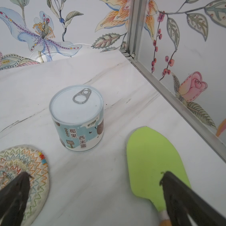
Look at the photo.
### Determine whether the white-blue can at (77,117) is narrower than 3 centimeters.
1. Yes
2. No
2

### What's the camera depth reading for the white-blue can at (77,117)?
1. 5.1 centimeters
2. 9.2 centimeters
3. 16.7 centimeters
3

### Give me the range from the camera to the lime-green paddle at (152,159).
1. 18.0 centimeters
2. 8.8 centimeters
1

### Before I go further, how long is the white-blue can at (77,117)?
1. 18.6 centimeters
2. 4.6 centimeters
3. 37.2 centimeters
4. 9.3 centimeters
4

